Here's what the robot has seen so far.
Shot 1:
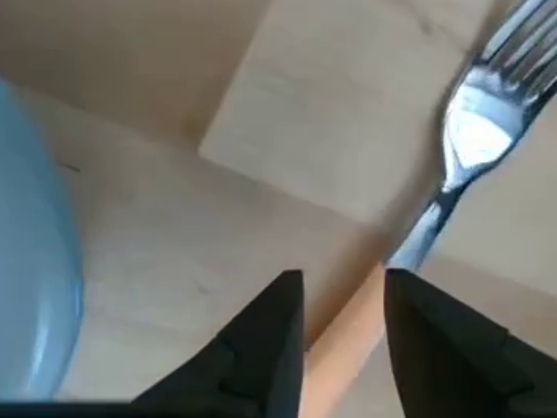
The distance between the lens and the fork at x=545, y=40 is five inches.
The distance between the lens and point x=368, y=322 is six inches.
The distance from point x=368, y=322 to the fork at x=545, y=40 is three inches.
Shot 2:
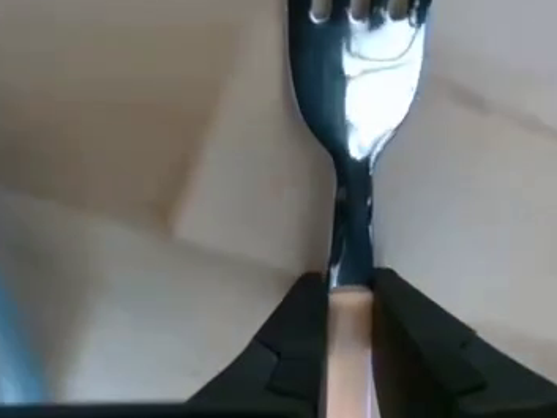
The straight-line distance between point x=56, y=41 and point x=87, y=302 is two inches.
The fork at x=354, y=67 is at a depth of four inches.
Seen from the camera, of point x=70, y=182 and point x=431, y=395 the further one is point x=70, y=182.
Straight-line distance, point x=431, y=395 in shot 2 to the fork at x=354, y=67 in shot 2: two inches.
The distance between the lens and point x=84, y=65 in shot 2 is four inches.
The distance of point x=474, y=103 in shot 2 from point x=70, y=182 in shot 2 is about three inches.
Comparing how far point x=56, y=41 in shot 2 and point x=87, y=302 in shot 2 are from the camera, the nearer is point x=56, y=41 in shot 2.
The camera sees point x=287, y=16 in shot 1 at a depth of four inches.
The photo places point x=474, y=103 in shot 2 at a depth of four inches.
